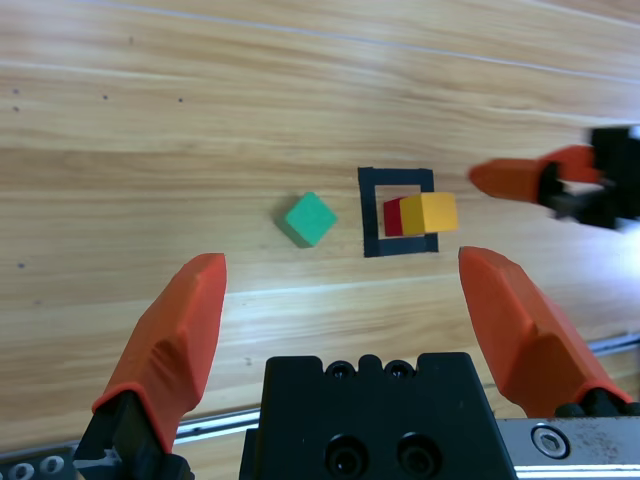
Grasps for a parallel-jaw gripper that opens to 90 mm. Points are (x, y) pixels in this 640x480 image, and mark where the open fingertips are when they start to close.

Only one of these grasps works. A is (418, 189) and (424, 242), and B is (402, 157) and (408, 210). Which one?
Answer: A

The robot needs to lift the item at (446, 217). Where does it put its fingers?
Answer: [[418, 178], [423, 254]]

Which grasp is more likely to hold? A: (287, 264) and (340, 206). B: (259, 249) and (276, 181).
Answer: A

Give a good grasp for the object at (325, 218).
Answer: [[280, 201], [323, 242]]

